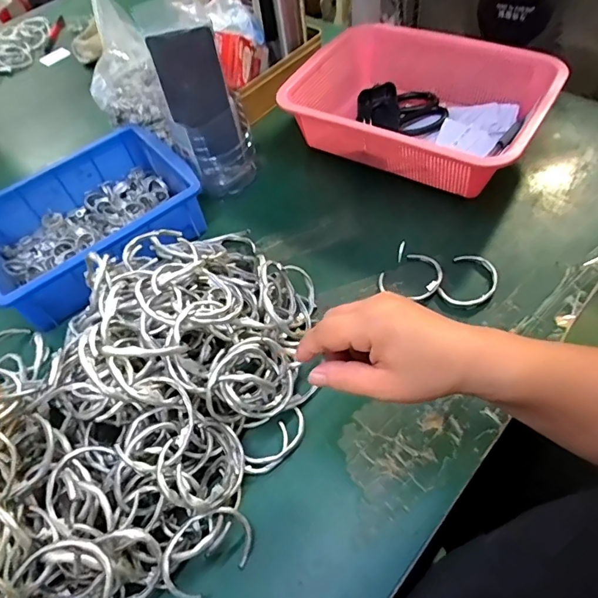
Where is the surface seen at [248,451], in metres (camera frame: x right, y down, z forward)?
(-0.044, 0.133, 0.394)

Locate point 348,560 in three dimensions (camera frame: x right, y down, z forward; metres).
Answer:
(0.037, 0.197, 0.340)

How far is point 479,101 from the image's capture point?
1.993 feet

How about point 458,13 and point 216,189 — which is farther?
point 458,13

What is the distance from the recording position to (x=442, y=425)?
15.29 inches

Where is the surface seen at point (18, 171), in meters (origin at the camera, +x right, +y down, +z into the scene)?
(-0.443, -0.201, 0.711)

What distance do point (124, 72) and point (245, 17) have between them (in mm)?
208

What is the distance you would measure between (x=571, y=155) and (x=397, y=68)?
10.24 inches

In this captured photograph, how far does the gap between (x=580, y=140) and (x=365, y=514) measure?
51.0cm

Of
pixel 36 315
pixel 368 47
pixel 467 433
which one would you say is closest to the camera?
pixel 467 433

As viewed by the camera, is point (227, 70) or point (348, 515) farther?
point (227, 70)

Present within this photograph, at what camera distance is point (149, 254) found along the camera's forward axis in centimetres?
43.8

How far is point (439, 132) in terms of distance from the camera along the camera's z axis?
56.1cm

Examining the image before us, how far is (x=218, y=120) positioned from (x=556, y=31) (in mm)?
433

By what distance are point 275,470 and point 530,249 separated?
1.135 feet

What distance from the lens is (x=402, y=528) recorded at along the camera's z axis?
0.349m

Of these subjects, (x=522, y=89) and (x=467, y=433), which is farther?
(x=522, y=89)

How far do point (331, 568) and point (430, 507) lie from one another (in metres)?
0.089

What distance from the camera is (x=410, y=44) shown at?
0.616m

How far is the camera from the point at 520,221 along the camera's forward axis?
495 millimetres

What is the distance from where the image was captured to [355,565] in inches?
13.31

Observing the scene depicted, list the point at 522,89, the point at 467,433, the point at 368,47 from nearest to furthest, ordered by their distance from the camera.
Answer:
the point at 467,433, the point at 522,89, the point at 368,47

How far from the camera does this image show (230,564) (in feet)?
1.135
